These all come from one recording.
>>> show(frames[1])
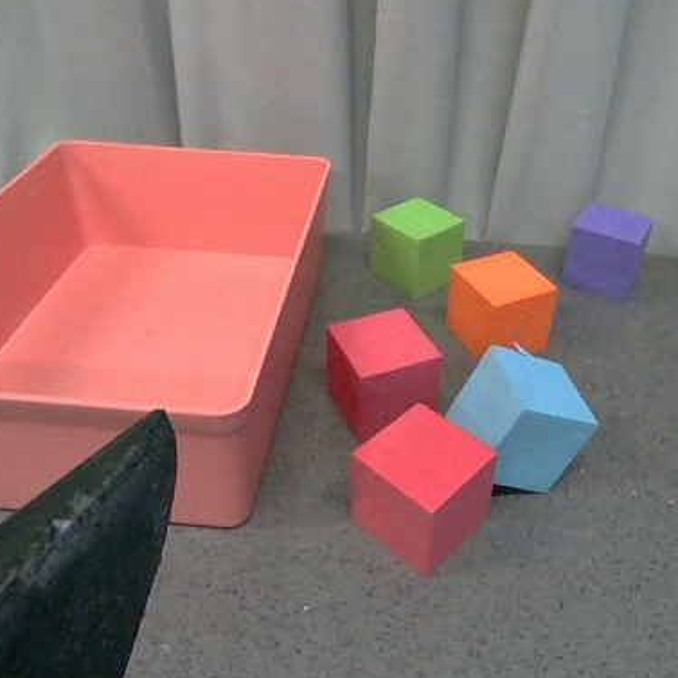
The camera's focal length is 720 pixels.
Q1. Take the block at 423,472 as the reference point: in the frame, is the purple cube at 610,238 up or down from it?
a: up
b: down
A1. a: up

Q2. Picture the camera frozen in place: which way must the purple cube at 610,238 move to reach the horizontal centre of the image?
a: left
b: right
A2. a: left

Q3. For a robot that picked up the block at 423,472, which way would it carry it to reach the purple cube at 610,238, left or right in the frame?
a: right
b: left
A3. a: right

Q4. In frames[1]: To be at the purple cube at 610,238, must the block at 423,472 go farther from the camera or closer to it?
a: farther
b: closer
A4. a: farther

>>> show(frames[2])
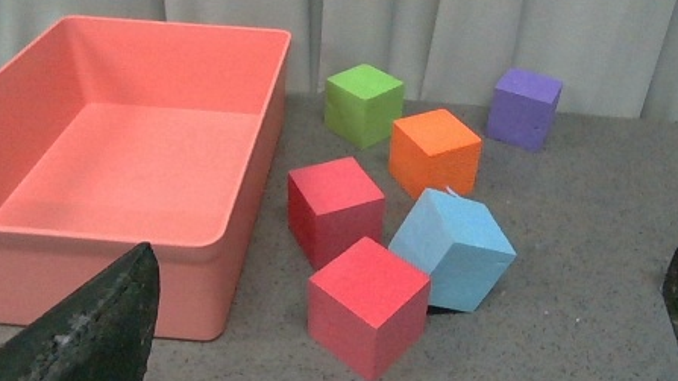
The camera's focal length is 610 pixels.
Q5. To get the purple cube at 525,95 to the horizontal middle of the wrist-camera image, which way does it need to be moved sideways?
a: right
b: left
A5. b: left

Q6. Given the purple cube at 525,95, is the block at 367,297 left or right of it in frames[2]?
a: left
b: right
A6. a: left

